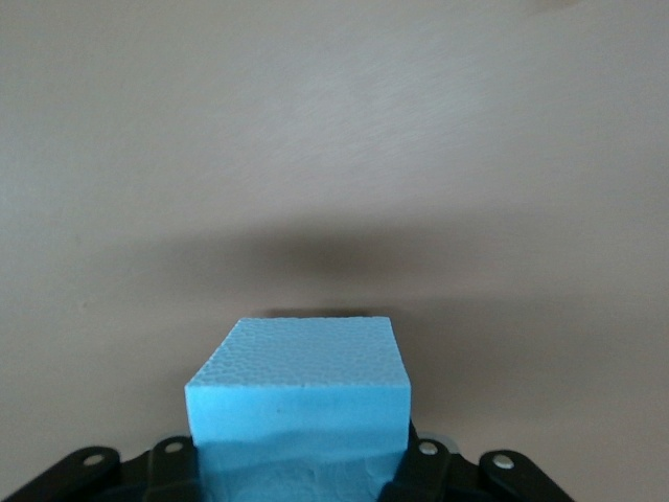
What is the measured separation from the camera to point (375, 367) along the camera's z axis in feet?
0.385

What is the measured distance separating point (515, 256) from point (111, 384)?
19.8cm

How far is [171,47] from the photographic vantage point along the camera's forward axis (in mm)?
162

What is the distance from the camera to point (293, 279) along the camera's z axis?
0.181 metres

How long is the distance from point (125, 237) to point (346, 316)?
0.342 ft

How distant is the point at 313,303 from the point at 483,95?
0.113m

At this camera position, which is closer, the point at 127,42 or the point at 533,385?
the point at 127,42

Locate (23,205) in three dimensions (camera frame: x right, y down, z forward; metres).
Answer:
(-0.138, -0.022, 0.177)

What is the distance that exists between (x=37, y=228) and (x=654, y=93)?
10.51 inches

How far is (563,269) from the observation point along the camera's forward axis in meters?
0.178

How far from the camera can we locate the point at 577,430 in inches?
7.64

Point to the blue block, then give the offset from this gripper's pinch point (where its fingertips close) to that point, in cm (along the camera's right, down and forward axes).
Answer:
[298, 409], offset (0.0, -2.1, -5.6)

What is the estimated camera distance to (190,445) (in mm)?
115

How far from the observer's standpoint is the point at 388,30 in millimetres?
159

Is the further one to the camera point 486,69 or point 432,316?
point 432,316

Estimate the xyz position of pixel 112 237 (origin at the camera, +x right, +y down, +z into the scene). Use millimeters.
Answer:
(-100, -8, 179)

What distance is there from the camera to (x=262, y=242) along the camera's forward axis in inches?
6.99
